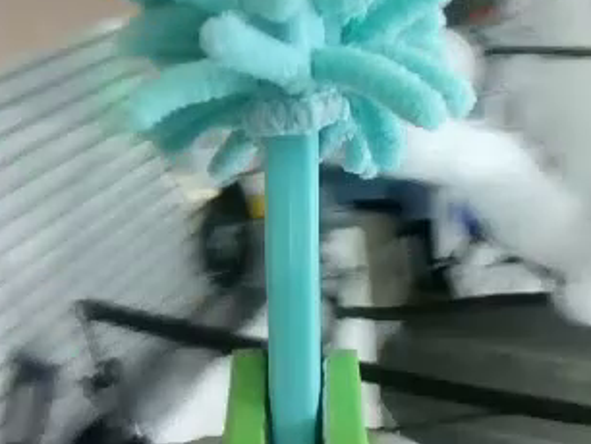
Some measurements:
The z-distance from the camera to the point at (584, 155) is 3107 millimetres.
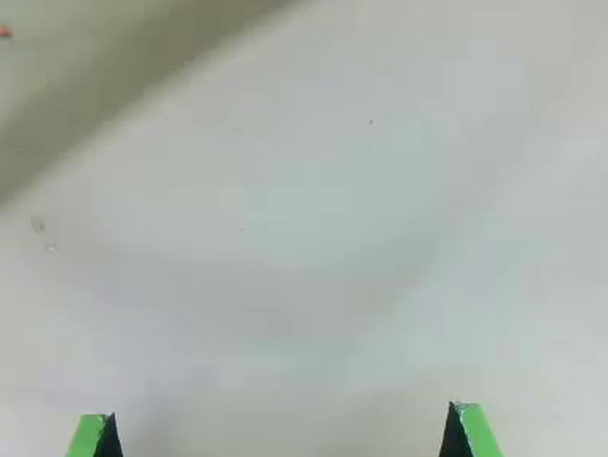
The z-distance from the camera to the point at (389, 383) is 228 millimetres.
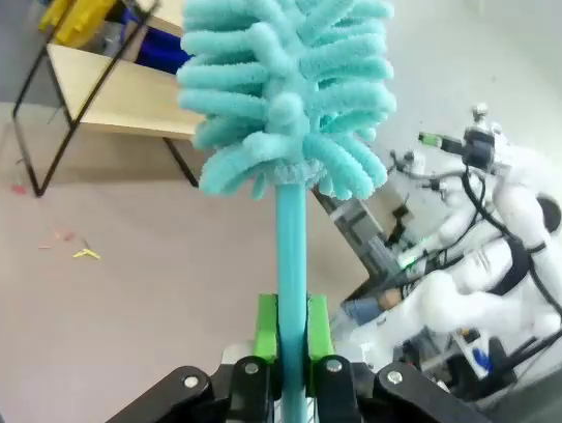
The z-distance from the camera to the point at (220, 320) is 669 millimetres.
